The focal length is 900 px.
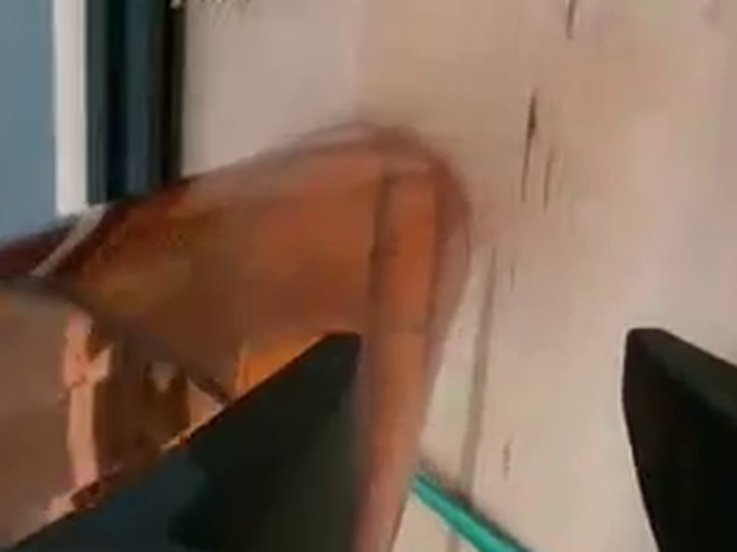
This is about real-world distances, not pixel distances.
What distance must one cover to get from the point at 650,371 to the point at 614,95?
5.74 inches

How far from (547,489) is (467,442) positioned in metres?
0.028

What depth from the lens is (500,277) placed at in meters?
0.252

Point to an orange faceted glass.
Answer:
(106,365)

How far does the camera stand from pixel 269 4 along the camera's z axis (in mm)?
243

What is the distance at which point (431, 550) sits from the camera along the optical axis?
0.293 m

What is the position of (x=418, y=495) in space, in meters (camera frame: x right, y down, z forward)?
(0.016, 0.069, 0.287)

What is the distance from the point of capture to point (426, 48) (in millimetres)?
235

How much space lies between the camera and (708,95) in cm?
21.9

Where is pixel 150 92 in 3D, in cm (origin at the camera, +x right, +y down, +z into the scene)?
(-5.9, -5.0, 24.4)

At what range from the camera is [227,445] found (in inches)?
2.95

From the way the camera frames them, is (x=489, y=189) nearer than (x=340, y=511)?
No

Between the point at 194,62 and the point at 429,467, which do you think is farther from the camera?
the point at 429,467

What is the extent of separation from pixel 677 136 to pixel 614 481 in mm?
105

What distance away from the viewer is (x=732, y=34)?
21.2 cm

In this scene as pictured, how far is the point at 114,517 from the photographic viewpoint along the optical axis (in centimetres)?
6.4

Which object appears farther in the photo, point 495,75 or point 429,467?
point 429,467

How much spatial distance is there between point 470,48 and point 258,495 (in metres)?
0.185
